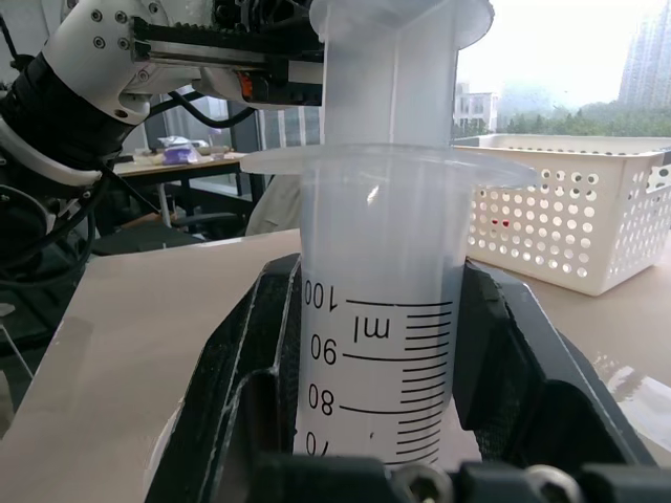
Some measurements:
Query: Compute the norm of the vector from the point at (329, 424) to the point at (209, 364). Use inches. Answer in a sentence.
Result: From the point at (329, 424) to the point at (209, 364) it is 1.2 in.
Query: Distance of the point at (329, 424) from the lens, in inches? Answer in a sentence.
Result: The point at (329, 424) has a depth from the camera of 3.2 in.
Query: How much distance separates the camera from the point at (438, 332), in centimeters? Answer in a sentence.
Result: From where the picture was taken, the point at (438, 332) is about 7.9 cm away.
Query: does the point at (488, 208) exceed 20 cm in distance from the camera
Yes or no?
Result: Yes.
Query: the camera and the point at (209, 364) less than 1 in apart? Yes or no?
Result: No.
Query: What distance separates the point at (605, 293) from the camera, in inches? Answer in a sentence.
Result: The point at (605, 293) is at a depth of 14.5 in.
